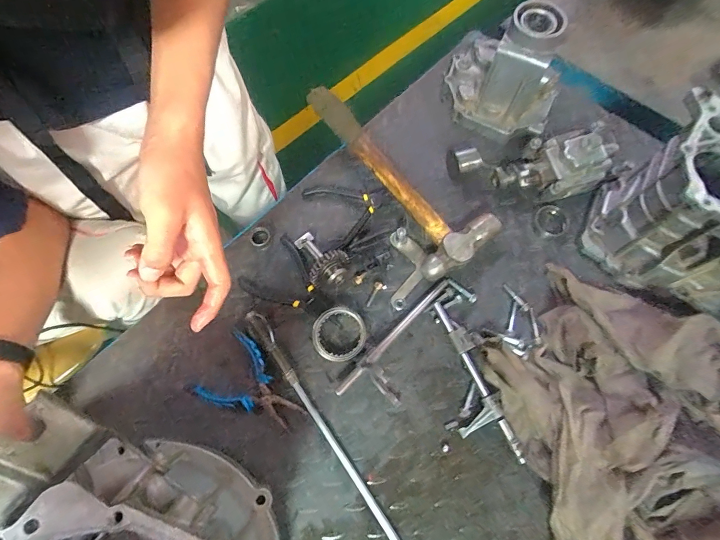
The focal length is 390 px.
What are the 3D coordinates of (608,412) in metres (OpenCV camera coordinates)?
(0.300, 0.172, 0.467)

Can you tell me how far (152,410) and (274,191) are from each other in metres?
0.455

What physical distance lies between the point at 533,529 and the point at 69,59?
2.463 ft

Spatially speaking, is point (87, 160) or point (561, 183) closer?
point (87, 160)

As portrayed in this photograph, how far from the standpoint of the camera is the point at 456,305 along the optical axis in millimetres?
567

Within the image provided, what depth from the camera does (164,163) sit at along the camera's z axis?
0.293 meters

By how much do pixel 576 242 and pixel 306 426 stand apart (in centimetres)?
48.2

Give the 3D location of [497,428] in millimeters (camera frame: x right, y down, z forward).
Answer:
(175, 202, 492)

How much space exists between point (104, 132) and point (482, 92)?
56.2 centimetres

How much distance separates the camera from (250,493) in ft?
1.457

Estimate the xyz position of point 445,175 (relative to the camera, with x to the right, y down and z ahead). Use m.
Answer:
(0.144, -0.160, 0.650)

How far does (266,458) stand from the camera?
0.494 m

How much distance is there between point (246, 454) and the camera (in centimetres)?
49.6

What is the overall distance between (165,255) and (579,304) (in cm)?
50.1

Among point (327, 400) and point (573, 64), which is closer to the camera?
point (327, 400)

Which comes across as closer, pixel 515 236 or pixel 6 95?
pixel 6 95

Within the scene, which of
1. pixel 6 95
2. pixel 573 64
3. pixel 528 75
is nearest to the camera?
pixel 6 95

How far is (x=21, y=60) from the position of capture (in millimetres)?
397

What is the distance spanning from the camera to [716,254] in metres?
0.463

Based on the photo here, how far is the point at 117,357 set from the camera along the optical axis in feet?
1.758

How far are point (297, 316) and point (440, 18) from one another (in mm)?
1859

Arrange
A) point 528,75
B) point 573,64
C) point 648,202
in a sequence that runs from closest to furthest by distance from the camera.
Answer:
1. point 648,202
2. point 528,75
3. point 573,64

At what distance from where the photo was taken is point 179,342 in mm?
536
